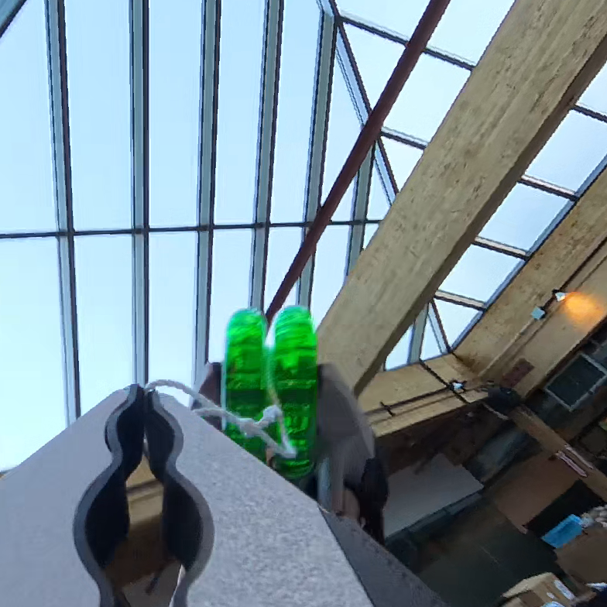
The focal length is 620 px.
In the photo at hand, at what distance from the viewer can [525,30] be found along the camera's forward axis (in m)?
4.271

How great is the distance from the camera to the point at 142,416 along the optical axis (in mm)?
121

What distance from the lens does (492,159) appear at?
4.390m

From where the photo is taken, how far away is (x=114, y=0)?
17.175 ft

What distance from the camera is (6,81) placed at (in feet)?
15.015
